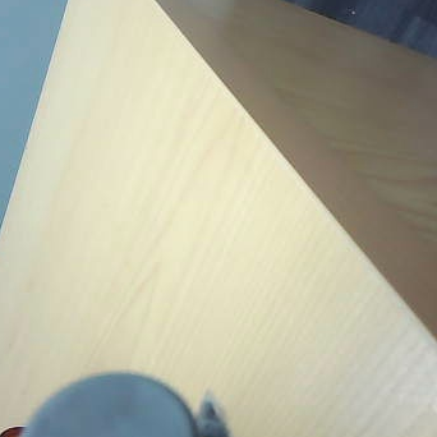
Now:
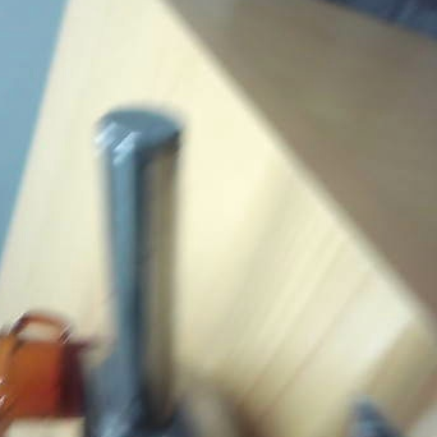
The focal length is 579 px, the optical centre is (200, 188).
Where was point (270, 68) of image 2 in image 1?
[327, 134]
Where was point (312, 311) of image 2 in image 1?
out of view
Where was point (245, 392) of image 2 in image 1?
out of view
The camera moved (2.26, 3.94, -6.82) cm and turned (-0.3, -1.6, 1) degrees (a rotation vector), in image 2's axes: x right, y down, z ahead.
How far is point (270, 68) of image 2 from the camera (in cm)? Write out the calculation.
In image 1: (327, 134)
Lens distortion: small
Corrected for the turn = (327, 134) rotated by (0.3, 1.6, -1) degrees = (343, 128)
Disparity in x = 343 - 270 = 73 px
Pixels from centre = 343 - 200 = 143 px
Depth = (focal length * move right - pixels from centre * move ahead) / disparity = (579 * 2.26 - 143 * (-6.82)) / 73 = (1308.54 - (-975.26)) / 73 = 2283.8 / 73 = 31.3 cm
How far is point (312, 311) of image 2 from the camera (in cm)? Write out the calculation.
In image 1: out of view, so can't triangulate
Depth by eye ≈ 18.3 cm
